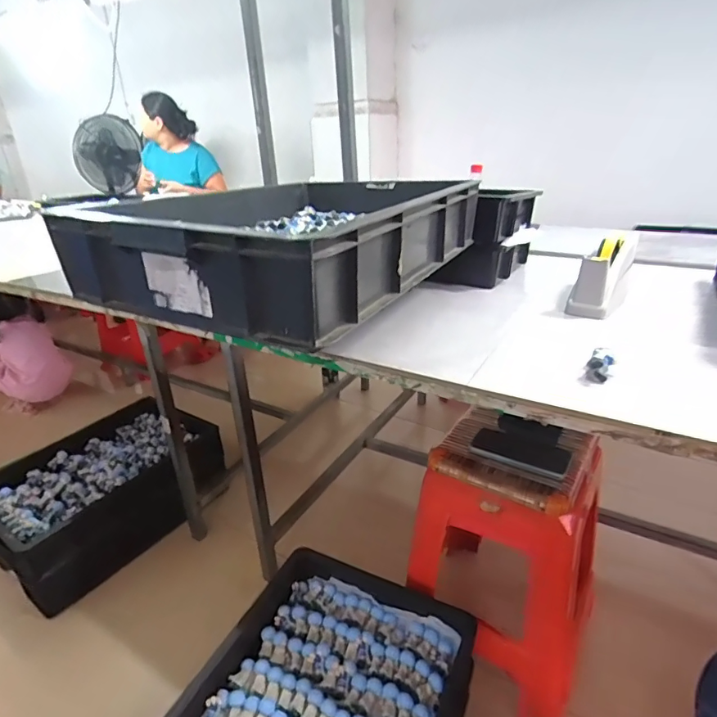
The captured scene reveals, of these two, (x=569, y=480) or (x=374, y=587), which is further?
(x=374, y=587)

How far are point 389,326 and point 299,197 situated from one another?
0.43m

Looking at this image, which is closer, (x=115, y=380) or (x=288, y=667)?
(x=288, y=667)

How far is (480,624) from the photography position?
879 millimetres

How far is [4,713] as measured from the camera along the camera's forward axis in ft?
3.23

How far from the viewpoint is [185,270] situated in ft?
1.69

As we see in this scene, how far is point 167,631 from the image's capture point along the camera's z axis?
3.550 feet

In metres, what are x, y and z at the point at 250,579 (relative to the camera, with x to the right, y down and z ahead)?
(-0.281, 0.578, 1.211)

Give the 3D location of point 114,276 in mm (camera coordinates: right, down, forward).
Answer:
(-297, -100, 566)

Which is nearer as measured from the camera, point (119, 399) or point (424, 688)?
point (424, 688)

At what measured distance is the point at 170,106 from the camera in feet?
7.38

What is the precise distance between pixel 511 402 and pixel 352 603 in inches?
24.63

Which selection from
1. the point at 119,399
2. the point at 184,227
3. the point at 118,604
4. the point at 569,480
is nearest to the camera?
the point at 184,227

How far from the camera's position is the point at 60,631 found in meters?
1.11

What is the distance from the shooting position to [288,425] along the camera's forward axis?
1631 mm

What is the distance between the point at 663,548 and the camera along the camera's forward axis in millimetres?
1204

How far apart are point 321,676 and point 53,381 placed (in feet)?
5.53

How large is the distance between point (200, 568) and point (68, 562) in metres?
0.32

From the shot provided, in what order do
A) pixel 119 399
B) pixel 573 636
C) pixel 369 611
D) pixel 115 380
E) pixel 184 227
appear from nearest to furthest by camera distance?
1. pixel 184 227
2. pixel 573 636
3. pixel 369 611
4. pixel 119 399
5. pixel 115 380

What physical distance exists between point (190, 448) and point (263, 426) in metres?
0.37

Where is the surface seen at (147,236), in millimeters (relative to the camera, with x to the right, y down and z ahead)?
(-222, -128, 489)

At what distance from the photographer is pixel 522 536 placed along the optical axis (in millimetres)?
771

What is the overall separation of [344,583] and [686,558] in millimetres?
885
